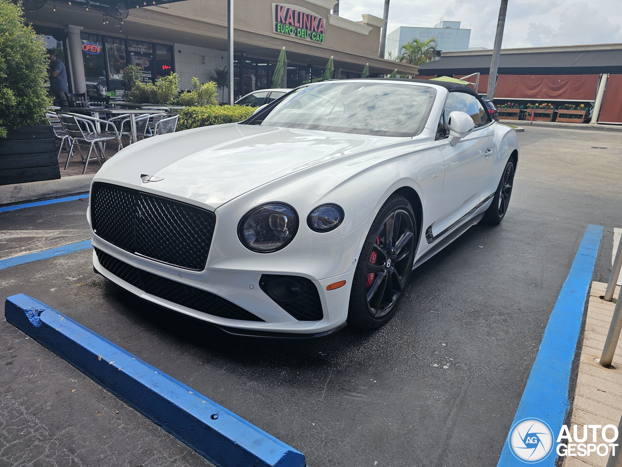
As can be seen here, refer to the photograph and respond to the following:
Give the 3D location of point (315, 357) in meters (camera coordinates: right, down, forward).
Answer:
(0.02, 0.67, 2.40)

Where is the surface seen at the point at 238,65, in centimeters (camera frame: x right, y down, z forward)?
(-345, -805, 2123)

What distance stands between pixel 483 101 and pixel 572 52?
36.0 meters

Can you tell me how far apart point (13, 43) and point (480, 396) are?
5.95m

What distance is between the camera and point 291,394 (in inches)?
82.4

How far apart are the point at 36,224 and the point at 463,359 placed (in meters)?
4.18

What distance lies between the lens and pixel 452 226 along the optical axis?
3.53m

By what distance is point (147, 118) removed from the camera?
8.29m

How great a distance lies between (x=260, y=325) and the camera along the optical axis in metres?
2.12

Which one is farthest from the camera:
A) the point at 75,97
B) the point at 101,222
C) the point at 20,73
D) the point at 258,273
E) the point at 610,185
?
the point at 75,97

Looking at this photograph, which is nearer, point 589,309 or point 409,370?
point 409,370

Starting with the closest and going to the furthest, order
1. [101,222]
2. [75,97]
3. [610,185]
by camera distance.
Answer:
[101,222], [610,185], [75,97]

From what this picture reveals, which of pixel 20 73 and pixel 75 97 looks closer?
pixel 20 73

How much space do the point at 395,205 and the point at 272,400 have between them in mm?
1254

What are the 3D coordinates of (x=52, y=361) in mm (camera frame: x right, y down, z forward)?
(-1300, 644, 2229)

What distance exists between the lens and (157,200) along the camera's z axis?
223cm

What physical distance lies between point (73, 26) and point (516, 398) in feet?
52.9

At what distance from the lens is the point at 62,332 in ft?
7.19

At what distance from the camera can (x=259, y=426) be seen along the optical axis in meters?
1.88

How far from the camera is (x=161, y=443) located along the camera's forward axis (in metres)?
1.76

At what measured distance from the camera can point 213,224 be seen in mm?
2055

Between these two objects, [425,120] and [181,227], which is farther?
[425,120]

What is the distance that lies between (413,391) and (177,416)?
1.11 meters
